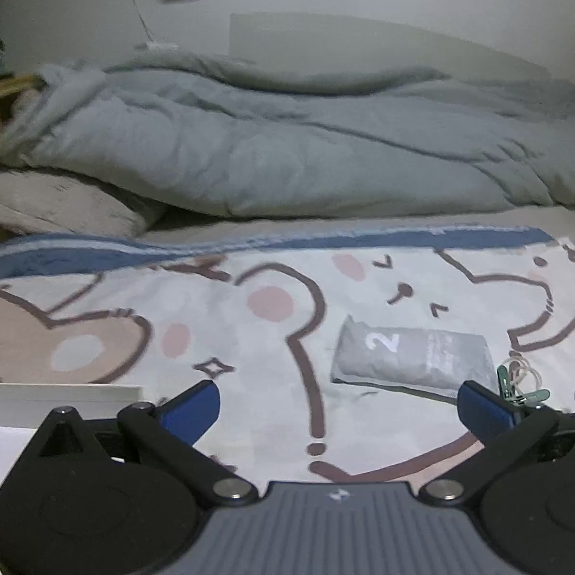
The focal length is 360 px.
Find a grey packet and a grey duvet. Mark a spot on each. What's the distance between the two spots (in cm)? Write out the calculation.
Grey packet: at (428, 360), depth ~ 29.9 cm
Grey duvet: at (217, 135), depth ~ 52.4 cm
Difference in the image plane ~ 42.4 cm
Depth difference = 52.4 - 29.9 = 22.5 cm
Straight-line distance = sqrt(difference in the image plane**2 + depth difference**2) = sqrt(42.4**2 + 22.5**2) = 48.0 cm
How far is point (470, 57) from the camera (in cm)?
96.5
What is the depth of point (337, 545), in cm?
4.7
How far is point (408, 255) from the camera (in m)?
0.44
